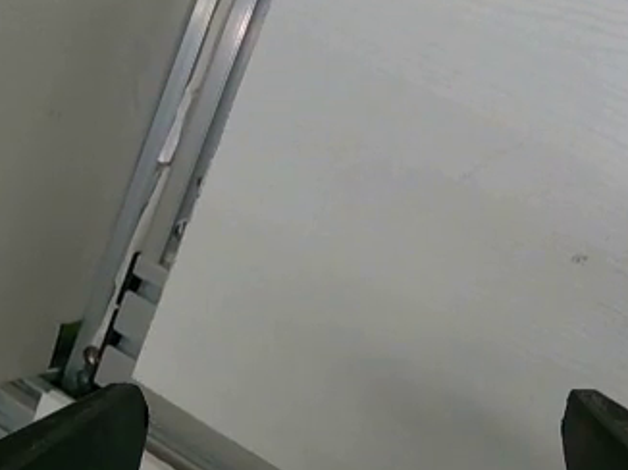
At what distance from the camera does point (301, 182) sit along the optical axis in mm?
312

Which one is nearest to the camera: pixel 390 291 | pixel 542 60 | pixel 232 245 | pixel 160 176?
pixel 542 60

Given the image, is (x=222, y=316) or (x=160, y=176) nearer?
(x=222, y=316)

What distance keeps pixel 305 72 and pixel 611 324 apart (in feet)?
0.505

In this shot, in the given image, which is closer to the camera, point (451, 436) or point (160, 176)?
point (451, 436)

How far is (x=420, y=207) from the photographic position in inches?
11.44

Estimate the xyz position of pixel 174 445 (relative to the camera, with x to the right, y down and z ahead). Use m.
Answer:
(-0.063, 0.096, 0.340)

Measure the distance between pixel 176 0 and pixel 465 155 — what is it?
0.161 metres

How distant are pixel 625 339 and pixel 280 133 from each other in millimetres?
157

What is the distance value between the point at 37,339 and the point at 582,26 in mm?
292

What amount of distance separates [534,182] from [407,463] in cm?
11.9

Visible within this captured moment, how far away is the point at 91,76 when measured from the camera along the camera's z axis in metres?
0.350

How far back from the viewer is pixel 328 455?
1.004 ft

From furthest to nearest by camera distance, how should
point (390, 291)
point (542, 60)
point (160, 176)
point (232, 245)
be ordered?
point (160, 176) > point (232, 245) > point (390, 291) > point (542, 60)

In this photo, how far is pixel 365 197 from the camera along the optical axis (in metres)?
0.300

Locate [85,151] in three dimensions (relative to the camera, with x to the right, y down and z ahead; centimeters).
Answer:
(-10.5, -3.8, 36.5)

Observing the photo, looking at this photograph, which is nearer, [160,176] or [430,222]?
[430,222]

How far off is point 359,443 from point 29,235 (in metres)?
0.181

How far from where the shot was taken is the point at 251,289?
32.1 cm

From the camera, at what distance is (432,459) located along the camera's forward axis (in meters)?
0.287

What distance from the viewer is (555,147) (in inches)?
10.62

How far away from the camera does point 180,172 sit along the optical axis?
1.140 ft

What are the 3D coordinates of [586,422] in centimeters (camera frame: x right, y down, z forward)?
(4.8, 3.3, 12.6)
